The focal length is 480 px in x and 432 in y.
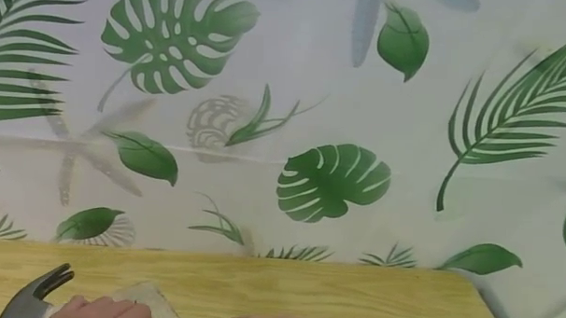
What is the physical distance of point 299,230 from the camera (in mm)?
705

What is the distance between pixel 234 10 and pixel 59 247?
1.403 feet

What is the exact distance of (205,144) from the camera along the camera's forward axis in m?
0.582

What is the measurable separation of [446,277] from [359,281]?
149 millimetres

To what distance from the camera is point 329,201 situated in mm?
675

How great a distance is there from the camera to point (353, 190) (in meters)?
0.663

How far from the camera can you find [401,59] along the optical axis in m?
0.554

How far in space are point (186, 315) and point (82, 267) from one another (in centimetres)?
17.1

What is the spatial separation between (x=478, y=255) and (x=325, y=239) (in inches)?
8.90

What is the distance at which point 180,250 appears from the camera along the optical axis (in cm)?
69.7

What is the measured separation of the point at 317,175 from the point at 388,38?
0.628 ft

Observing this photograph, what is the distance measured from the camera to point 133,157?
57.4 centimetres

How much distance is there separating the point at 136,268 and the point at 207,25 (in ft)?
1.201

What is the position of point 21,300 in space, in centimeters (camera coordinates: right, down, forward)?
(-25.8, 15.5, 42.7)

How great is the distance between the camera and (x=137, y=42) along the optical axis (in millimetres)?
484

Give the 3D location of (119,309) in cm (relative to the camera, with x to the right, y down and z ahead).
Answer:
(-14.0, 14.6, 39.2)

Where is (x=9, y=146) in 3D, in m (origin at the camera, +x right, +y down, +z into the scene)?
(-0.318, -0.021, 0.523)

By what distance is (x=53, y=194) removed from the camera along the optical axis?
58.1cm
